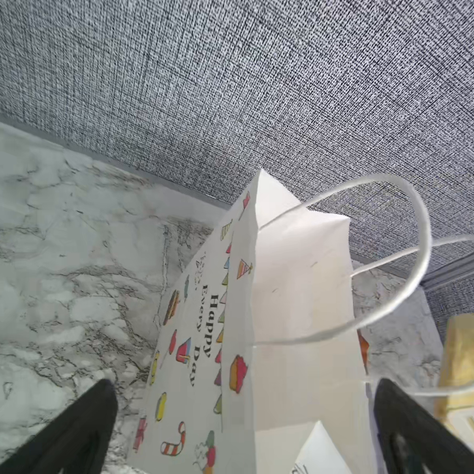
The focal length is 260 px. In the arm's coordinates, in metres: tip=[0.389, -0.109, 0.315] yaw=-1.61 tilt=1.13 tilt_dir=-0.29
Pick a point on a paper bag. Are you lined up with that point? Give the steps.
Paper bag: pixel (243, 403)
Going straight down, the gripper lands at: (121, 426)
Gap right in the picture: about 0.028 m
Gap up in the picture: about 0.003 m
Picture right, in the arm's axes = (cos(yaw), sin(yaw)) = (cos(-1.61), sin(-1.61)) = (-0.039, -0.999)
Picture up, in the arm's axes = (-sin(yaw), cos(yaw)) = (0.999, -0.039)
Move = gap right * picture right + gap up * picture up = 0.028 * (-0.039, -0.999) + 0.003 * (0.999, -0.039) = (0.002, -0.028) m
Target = tip + move = (0.389, -0.109) + (0.002, -0.028) = (0.391, -0.137) m
Distance to move = sqrt(0.002^2 + (-0.028)^2) = 0.028 m
Lined up (within 0.02 m)? 0.028 >= 0.02, so no
